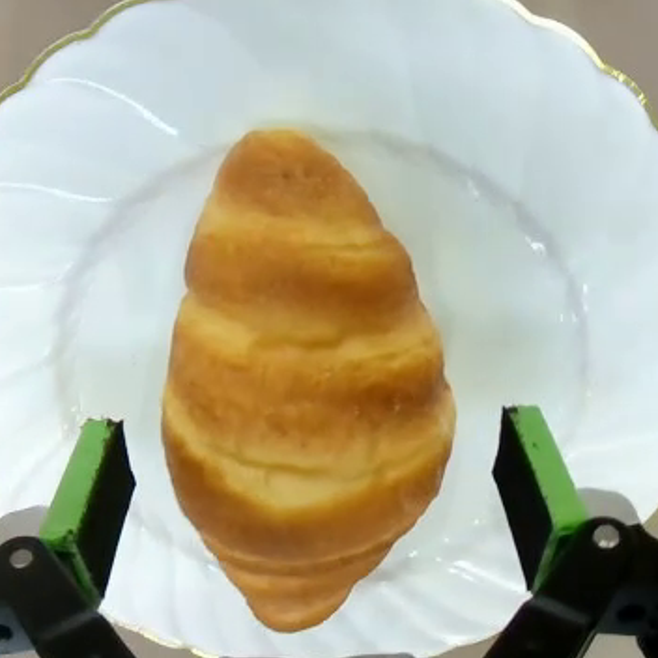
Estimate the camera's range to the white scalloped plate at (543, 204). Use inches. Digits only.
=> 5.8
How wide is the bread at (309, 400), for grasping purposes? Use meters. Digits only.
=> 0.066
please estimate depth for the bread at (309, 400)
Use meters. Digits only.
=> 0.133
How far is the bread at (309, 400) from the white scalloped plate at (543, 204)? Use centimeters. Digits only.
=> 7.0
